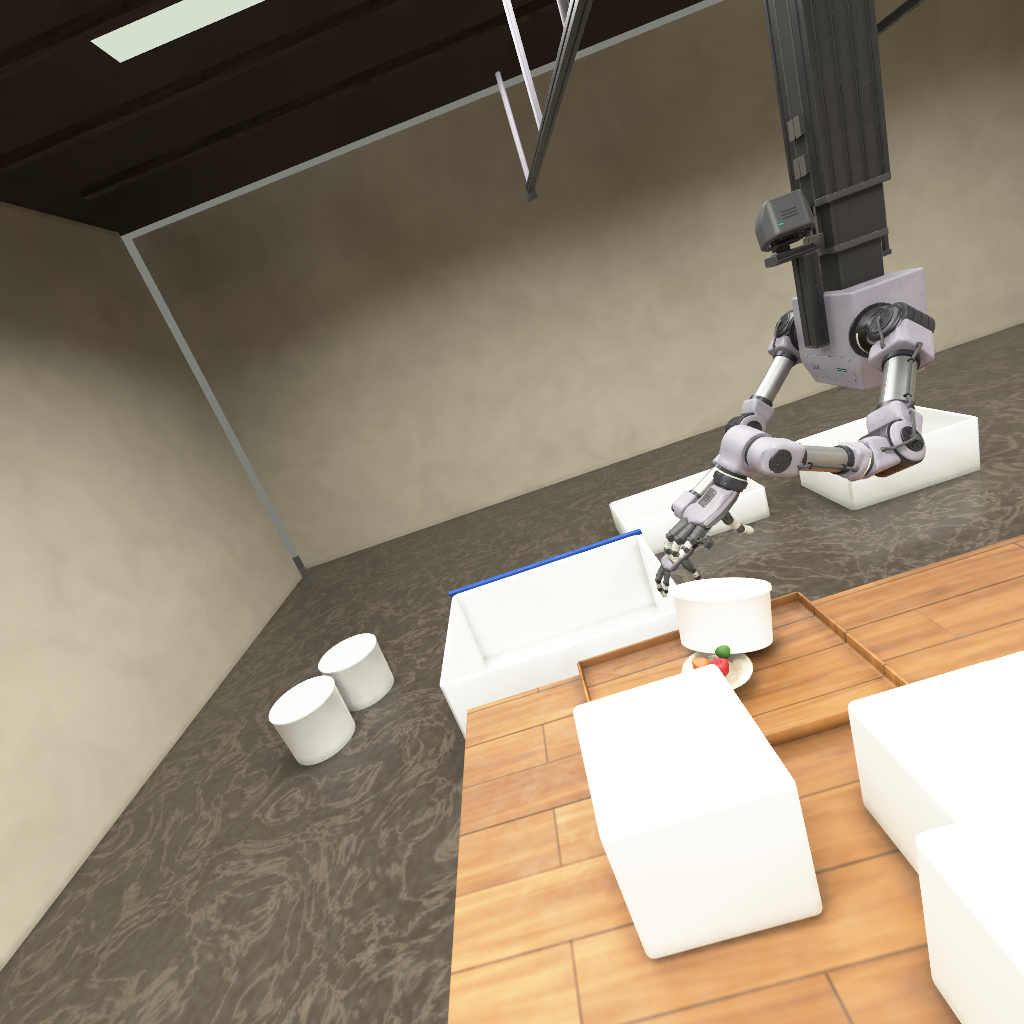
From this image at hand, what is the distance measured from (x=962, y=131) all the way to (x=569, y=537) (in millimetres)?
5289

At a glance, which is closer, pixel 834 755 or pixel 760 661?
pixel 834 755

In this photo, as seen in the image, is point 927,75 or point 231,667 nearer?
point 231,667

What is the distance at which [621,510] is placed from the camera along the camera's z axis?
418.9 cm

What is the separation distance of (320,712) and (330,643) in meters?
1.380

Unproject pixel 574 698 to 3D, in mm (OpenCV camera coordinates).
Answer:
(156, 466, 1325)

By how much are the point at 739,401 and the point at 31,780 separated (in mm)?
6197

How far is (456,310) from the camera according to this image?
17.235 ft

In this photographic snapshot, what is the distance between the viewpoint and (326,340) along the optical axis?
17.382 ft

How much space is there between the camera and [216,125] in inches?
142.50

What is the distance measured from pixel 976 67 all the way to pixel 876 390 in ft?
9.551

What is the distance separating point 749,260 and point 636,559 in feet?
12.835

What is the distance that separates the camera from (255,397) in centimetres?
545.0

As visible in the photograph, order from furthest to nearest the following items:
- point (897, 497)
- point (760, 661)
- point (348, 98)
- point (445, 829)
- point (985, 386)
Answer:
point (985, 386) → point (348, 98) → point (897, 497) → point (445, 829) → point (760, 661)

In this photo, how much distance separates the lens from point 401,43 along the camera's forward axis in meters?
3.464

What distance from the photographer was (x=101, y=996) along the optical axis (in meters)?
1.982

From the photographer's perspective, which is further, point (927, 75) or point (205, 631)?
point (927, 75)

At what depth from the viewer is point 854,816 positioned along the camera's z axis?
2.796ft

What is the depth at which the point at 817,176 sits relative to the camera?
1.259m

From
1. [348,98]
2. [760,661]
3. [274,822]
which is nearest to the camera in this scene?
[760,661]

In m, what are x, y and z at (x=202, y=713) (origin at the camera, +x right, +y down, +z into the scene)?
(-2.187, 1.424, 3.746)

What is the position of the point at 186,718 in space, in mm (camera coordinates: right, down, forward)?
(-2242, 1422, 3651)

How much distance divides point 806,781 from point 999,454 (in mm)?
3589
